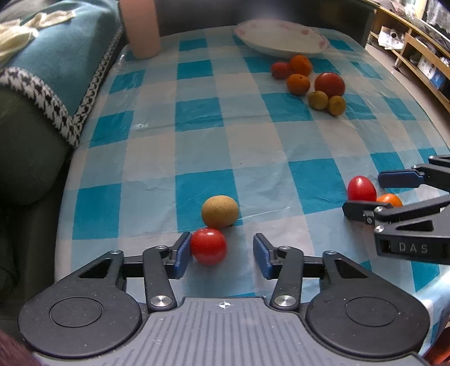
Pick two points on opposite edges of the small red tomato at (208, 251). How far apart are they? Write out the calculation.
Actual size ≈ 2.7 cm
Opposite edges: (208, 227), (208, 265)
Size in the image = 265 - 227 = 38 px
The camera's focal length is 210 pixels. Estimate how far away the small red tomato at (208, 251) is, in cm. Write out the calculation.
Distance = focal length · actual size / size in the image = 210 · 2.7 / 38 = 14.9 cm
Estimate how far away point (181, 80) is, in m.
0.28
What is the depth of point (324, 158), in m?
0.20
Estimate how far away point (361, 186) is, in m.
0.16
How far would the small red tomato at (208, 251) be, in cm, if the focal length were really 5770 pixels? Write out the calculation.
Distance = focal length · actual size / size in the image = 5770 · 2.7 / 38 = 410.0 cm
